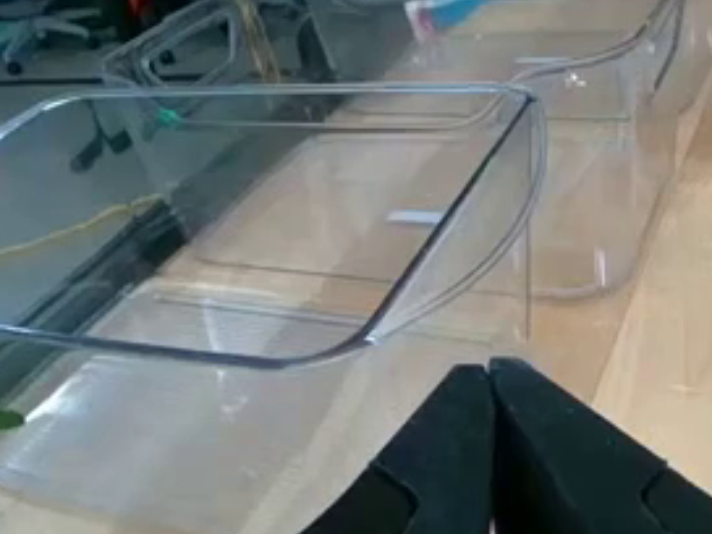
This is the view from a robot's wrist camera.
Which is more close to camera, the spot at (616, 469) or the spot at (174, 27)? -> the spot at (616, 469)
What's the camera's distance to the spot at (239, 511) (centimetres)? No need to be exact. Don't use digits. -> thirty centimetres
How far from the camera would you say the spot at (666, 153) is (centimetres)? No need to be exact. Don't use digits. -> forty-one centimetres
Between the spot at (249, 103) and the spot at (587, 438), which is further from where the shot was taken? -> the spot at (249, 103)
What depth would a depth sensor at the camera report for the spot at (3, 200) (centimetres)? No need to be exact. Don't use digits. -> thirty-eight centimetres
